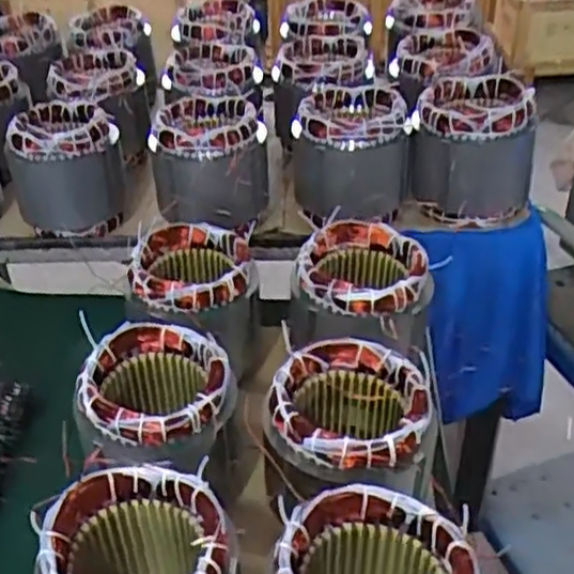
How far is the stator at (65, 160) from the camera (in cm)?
107.7
